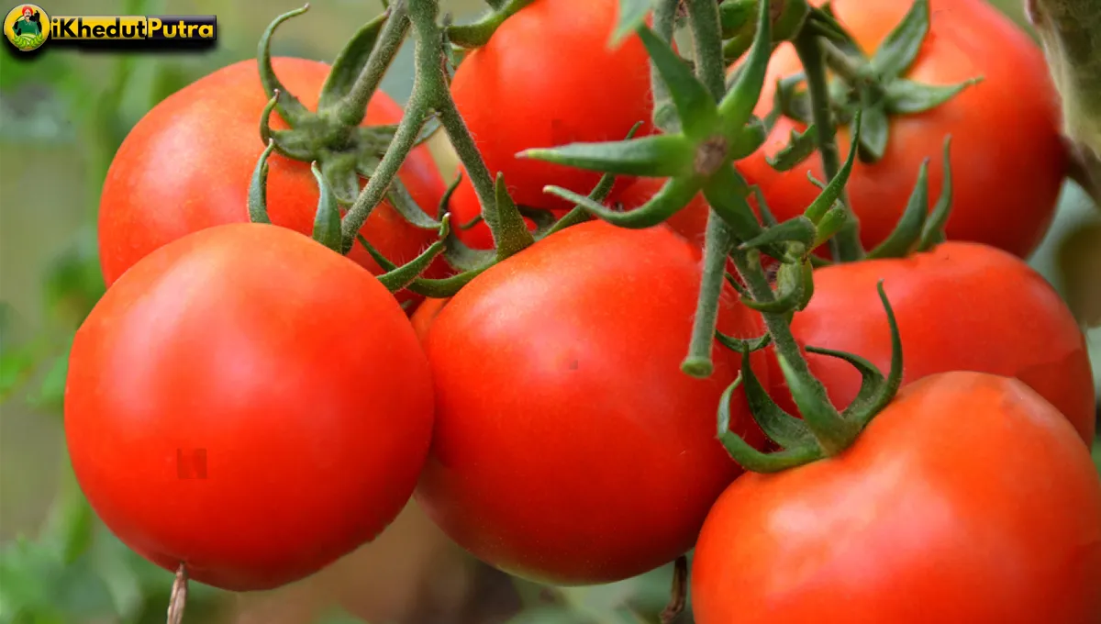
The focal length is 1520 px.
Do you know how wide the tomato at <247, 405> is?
Approximately 0.068m.
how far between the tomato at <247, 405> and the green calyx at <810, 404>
Roughly 0.104m.
